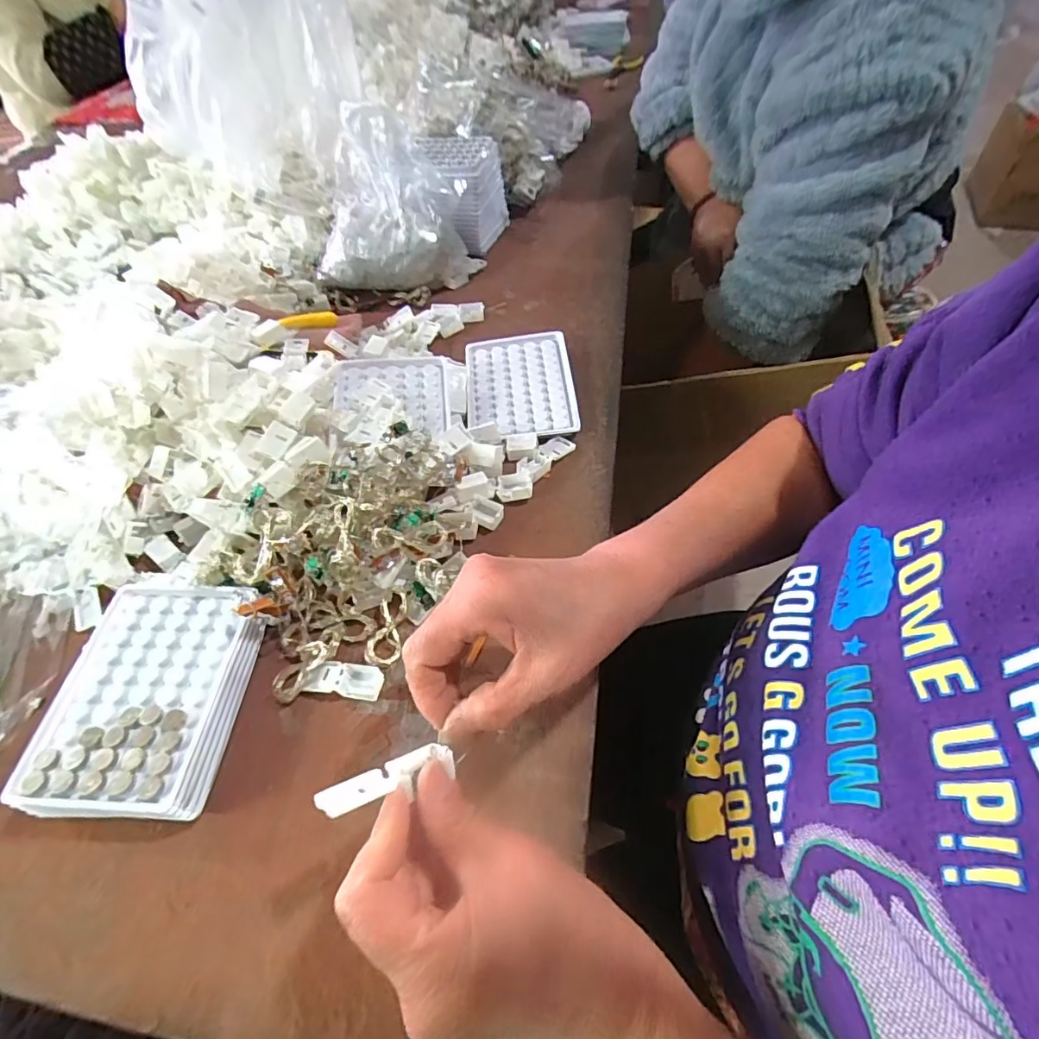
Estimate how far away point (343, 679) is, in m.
0.328
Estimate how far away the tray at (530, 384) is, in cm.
47.6
